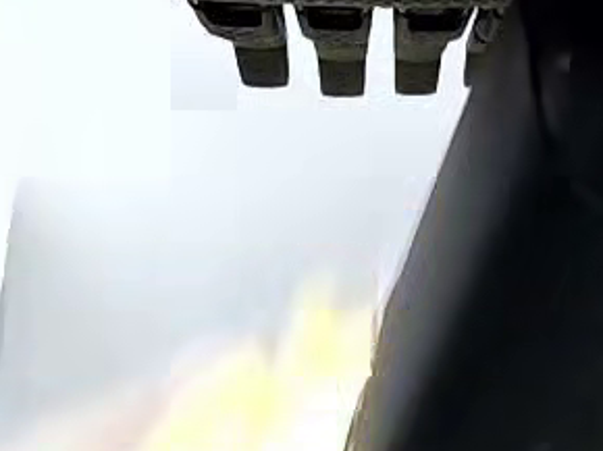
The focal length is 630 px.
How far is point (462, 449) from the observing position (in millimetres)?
69

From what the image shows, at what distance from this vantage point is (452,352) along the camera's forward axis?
6.5 cm

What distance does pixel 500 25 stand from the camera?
0.057 metres

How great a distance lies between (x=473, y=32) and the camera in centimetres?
12.4

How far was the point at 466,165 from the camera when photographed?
0.062m

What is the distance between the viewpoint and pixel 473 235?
0.199 ft

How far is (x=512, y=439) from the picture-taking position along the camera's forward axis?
65 mm

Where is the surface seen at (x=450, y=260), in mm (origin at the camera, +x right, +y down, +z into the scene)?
(15, 4, 64)

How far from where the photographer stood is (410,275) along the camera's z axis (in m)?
0.073

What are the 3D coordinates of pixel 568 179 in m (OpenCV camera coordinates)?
(0.022, -0.004, 0.050)

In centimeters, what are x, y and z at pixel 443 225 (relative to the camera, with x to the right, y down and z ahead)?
(1.5, 0.0, 6.6)

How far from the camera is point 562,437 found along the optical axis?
0.062 metres
